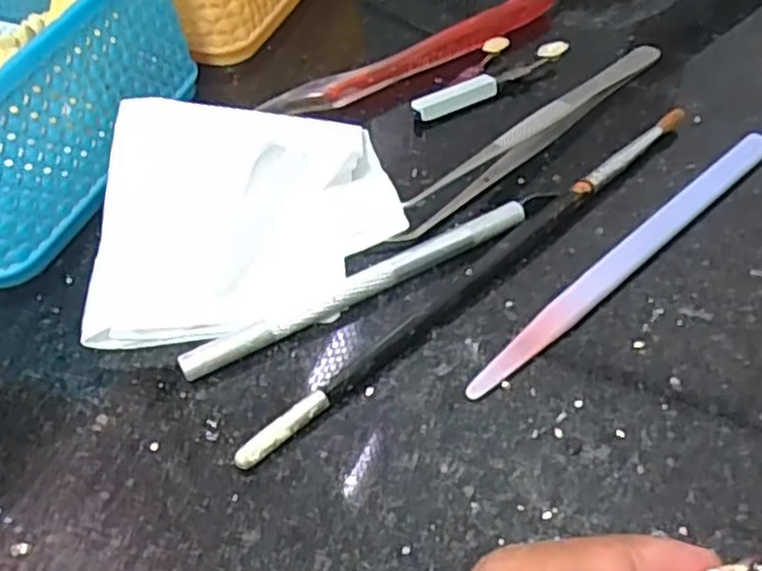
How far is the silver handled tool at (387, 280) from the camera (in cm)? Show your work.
Edges: (180, 368), (550, 196)
Actual size across the view ≈ 12.4 cm
Size in the image = √((550 - 180)² + (368 - 196)²) = 408 px
Focal length ≈ 750 px
Distance from the camera = focal length × actual size / size in the image = 750 × 12.4 / 408 = 22.8 cm
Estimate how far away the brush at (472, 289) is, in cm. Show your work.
Edges: (237, 467), (686, 112)
Actual size across the view ≈ 17.4 cm
Size in the image = √((686 - 237)² + (467 - 112)²) = 572 px
Distance from the camera = focal length × actual size / size in the image = 750 × 17.4 / 572 = 22.8 cm
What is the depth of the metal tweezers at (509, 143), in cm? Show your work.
Edges: (390, 239), (658, 48)
Actual size across the view ≈ 11.5 cm
Size in the image = √((658 - 390)² + (239 - 48)²) = 329 px
Distance from the camera = focal length × actual size / size in the image = 750 × 11.5 / 329 = 26.2 cm
